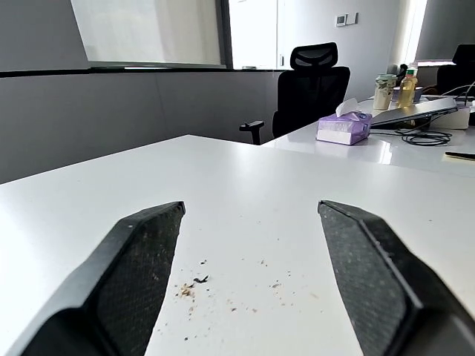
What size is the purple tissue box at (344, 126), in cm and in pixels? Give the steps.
True size ≈ 12.9 cm
Edge pixels: (317, 122), (369, 131)
Size in the image = √((369 - 317)² + (131 - 122)²) = 53 px
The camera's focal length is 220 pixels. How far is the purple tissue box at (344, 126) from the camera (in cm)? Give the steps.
Distance = focal length · true size / size in the image = 220 · 12.9 / 53 = 53.5 cm
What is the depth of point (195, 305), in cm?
17.7
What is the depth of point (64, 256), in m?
0.233
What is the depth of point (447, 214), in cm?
27.3
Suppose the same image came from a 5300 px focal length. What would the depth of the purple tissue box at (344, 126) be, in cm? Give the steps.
Distance = focal length · true size / size in the image = 5300 · 12.9 / 53 = 1290.0 cm
